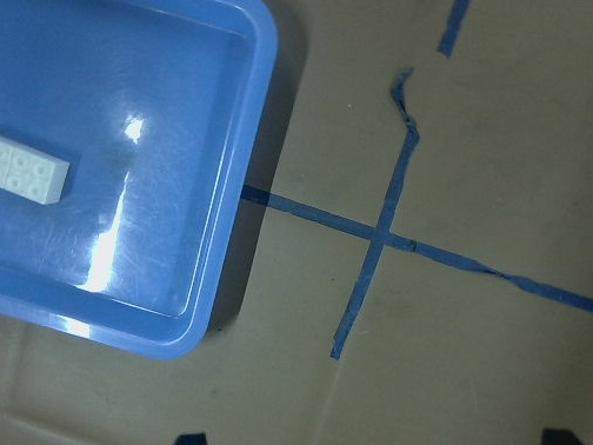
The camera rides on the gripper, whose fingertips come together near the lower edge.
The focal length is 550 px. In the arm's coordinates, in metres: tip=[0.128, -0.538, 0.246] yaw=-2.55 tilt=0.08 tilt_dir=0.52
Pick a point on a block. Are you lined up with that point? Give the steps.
Block: pixel (2, 163)
Going straight down, the gripper lands at: (373, 287)
Offset right in the image ≈ -0.266 m
Offset up in the image ≈ 0.098 m
Image right, in the arm's axes = (cos(yaw), sin(yaw)) = (cos(-2.55), sin(-2.55)) = (-0.830, -0.558)
Image up, in the arm's axes = (-sin(yaw), cos(yaw)) = (0.558, -0.830)
Move = offset right × image right + offset up × image up = -0.266 × (-0.830, -0.558) + 0.098 × (0.558, -0.830) = (0.275, 0.067) m
Goal = tip + move = (0.128, -0.538) + (0.275, 0.067) = (0.403, -0.471) m
Length of the move = √(0.275² + 0.067²) = 0.283 m
Lined up (within 0.02 m)? 0.283 ≥ 0.02, so no
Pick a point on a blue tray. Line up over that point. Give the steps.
Blue tray: pixel (128, 70)
Going straight down, the gripper lands at: (373, 287)
Offset right in the image ≈ -0.174 m
Offset up in the image ≈ 0.163 m
Image right, in the arm's axes = (cos(yaw), sin(yaw)) = (cos(-2.55), sin(-2.55)) = (-0.830, -0.558)
Image up, in the arm's axes = (-sin(yaw), cos(yaw)) = (0.558, -0.830)
Move = offset right × image right + offset up × image up = -0.174 × (-0.830, -0.558) + 0.163 × (0.558, -0.830) = (0.235, -0.038) m
Goal = tip + move = (0.128, -0.538) + (0.235, -0.038) = (0.363, -0.576) m
Length of the move = √(0.235² + (-0.038)²) = 0.238 m
Lined up to begin with (within 0.02 m)? 0.238 ≥ 0.02, so no
